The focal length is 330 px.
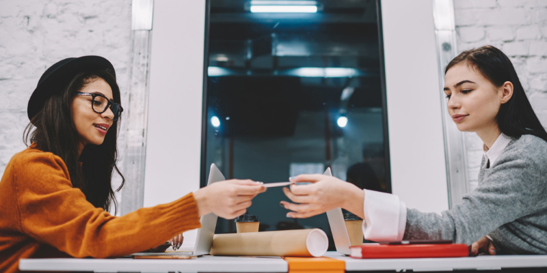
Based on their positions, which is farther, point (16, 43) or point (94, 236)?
point (16, 43)

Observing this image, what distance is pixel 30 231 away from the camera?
0.82 meters

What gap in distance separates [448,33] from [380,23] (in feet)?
1.38

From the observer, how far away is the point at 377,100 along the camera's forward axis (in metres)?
2.01

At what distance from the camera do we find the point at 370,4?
82.7 inches

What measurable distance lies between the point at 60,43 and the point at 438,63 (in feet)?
7.69

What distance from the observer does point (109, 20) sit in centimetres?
213

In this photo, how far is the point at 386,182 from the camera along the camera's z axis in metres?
1.92

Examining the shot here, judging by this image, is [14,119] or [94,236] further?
[14,119]

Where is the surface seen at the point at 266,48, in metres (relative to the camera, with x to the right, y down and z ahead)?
(-0.04, -0.55, 2.06)

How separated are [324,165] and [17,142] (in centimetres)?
184

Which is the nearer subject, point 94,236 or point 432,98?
point 94,236

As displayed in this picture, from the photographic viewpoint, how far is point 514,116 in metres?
1.05

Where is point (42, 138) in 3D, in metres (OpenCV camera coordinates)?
(-0.70, 0.01, 1.02)

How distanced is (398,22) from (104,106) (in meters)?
1.76

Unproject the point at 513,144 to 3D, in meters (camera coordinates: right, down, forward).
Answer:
(0.71, 0.02, 0.99)

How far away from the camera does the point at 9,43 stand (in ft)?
6.82

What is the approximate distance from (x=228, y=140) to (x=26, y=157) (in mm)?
1154

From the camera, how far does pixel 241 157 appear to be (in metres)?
1.96

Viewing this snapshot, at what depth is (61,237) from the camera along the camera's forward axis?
0.78 m

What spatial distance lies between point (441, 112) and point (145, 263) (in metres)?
1.85
